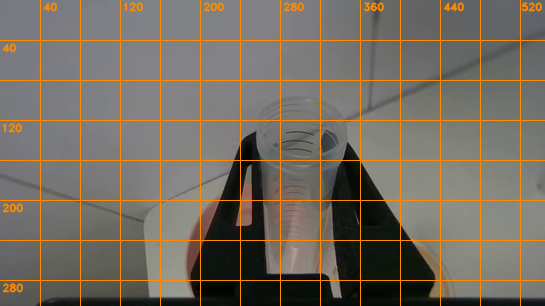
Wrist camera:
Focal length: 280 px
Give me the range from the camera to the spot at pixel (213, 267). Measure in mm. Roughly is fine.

Estimated at 67 millimetres.

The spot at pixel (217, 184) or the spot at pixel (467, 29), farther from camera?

Looks like the spot at pixel (217, 184).

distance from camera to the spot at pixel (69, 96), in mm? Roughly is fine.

I'd estimate 219 millimetres.

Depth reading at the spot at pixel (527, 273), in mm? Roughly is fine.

The spot at pixel (527, 273) sits about 279 millimetres away.

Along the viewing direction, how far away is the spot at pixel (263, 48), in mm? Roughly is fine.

Somewhere near 248 millimetres.

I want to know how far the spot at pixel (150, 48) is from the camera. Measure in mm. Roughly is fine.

It's 210 millimetres away.

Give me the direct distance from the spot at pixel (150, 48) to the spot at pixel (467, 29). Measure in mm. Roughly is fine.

Looks like 348 millimetres.

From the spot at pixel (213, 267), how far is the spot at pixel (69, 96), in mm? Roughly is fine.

That's roughly 223 millimetres.

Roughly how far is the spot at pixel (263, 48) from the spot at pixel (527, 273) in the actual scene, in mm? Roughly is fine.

About 347 millimetres.

